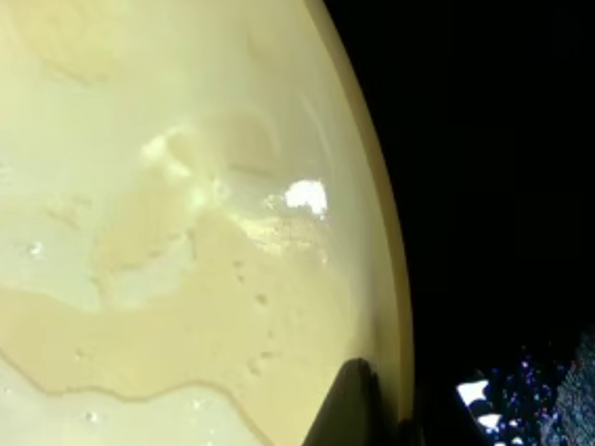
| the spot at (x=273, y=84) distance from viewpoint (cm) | 8.6 |
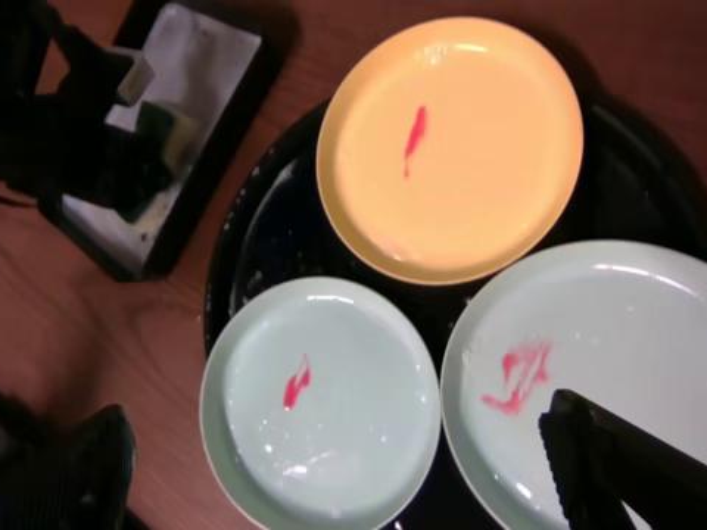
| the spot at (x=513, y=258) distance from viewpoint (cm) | 31.6 |
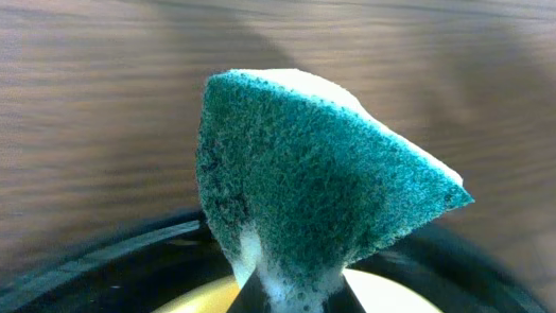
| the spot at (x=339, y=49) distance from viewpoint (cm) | 18.3 |
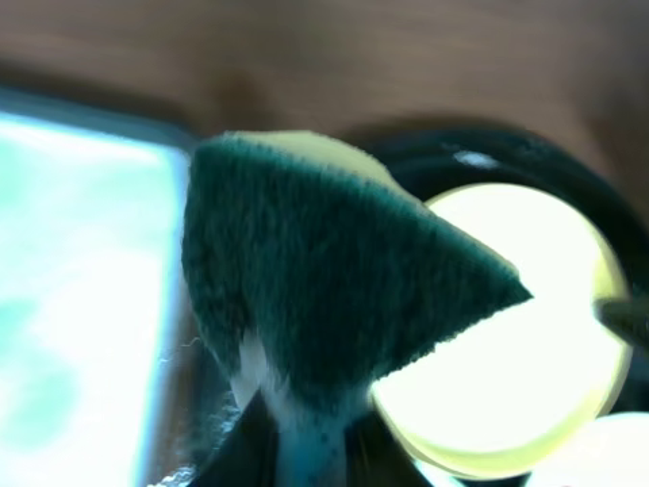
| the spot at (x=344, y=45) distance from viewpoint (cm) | 27.8 |
